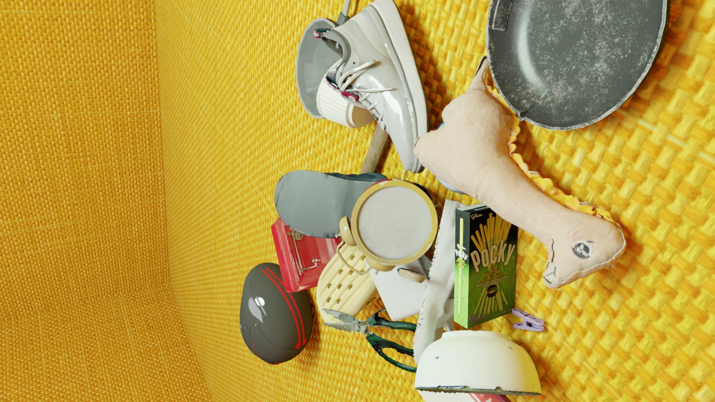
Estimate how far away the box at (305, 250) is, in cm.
105.8
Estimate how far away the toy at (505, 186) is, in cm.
56.4
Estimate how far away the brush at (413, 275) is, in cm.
70.4
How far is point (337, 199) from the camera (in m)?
0.796
